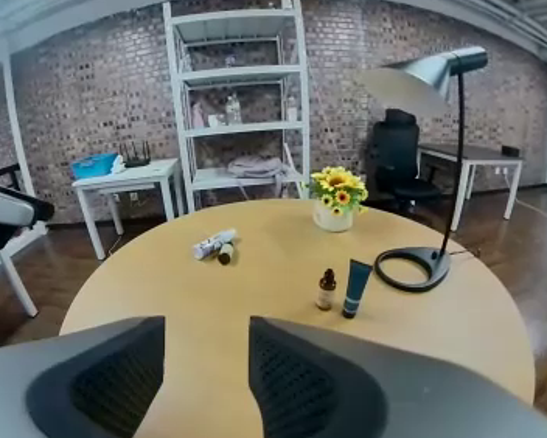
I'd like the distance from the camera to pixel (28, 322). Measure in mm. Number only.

986

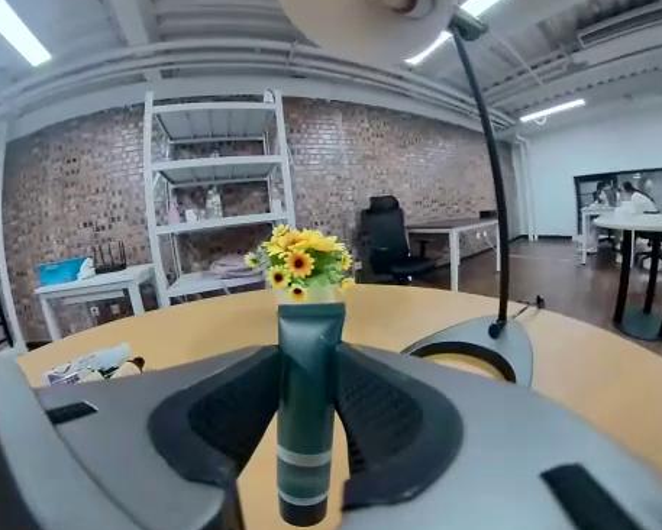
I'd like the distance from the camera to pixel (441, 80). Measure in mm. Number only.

2513

